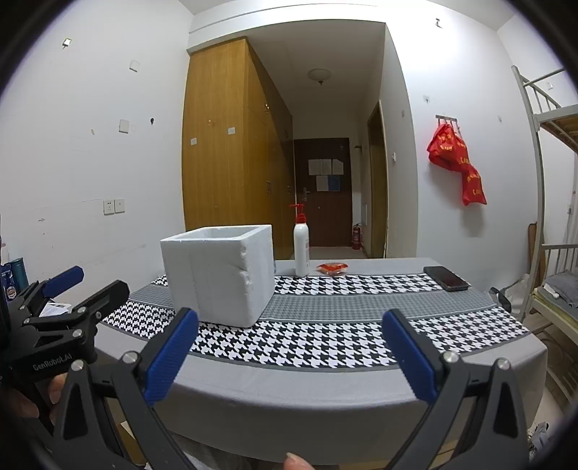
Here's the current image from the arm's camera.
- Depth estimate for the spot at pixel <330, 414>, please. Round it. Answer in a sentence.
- From the lens, the spot at pixel <330, 414> is about 20 cm away.
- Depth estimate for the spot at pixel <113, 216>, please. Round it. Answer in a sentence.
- From the lens, the spot at pixel <113, 216> is about 102 cm away.
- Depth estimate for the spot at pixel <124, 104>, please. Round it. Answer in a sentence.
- From the lens, the spot at pixel <124, 104> is about 91 cm away.
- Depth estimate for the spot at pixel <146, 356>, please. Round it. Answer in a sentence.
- From the lens, the spot at pixel <146, 356> is about 7 cm away.
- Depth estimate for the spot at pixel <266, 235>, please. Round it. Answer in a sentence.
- From the lens, the spot at pixel <266, 235> is about 46 cm away.
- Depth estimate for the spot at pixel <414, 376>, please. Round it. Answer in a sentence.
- From the lens, the spot at pixel <414, 376> is about 7 cm away.
